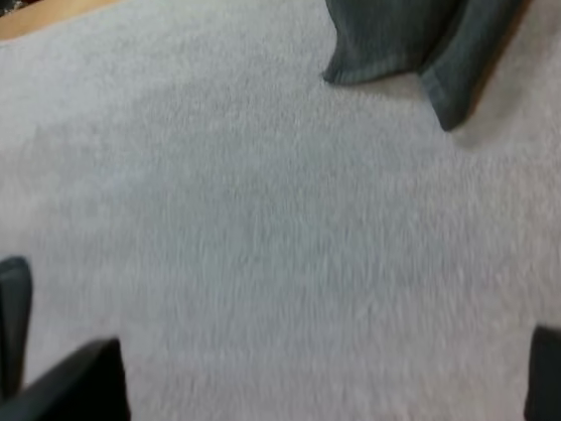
<question>is the point at 276,290 closer than 0.3 m to the camera</question>
<answer>No</answer>
<question>Judging from the image, how far is the point at 416,377 from the point at 548,82 (m)?</question>
<answer>0.207 m or so.</answer>
<question>From where this photo was taken, how far away is the point at 548,82 (m)?</question>
<answer>Depth: 0.396 m.</answer>
<question>Is distance camera to the point at 416,377 smaller than 0.2 m?</question>
<answer>No</answer>
<question>Distance of the point at 296,35 from the lens (m)?</question>
<answer>Depth: 0.547 m.</answer>
<question>Work out whether the point at 93,145 or the point at 278,383 is the more distant one.</question>
<answer>It's the point at 93,145.</answer>
<question>What's the depth of the point at 310,76 in this frame (m)?</question>
<answer>It's 0.520 m away.</answer>
